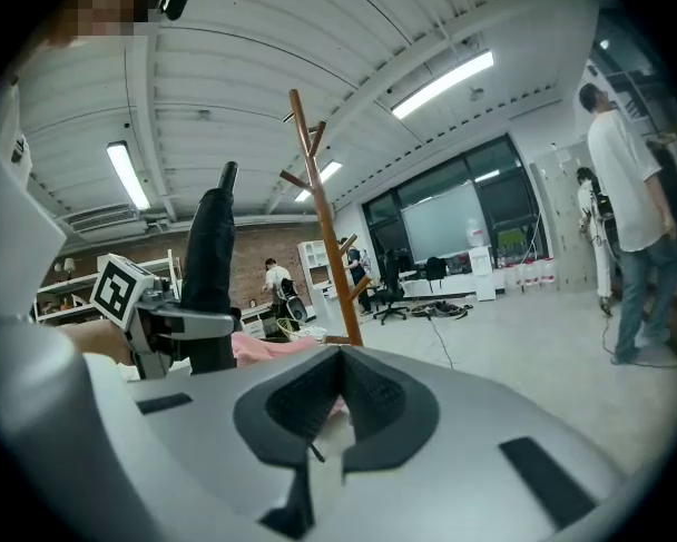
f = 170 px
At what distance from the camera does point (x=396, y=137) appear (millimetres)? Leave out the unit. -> 2012
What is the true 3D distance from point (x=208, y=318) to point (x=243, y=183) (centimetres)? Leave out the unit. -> 286.7
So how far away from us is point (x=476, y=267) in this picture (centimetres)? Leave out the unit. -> 202.4
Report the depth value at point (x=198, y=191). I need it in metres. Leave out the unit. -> 1.985
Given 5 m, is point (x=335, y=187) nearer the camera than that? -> Yes.
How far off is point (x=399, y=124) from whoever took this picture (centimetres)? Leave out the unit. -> 172.3
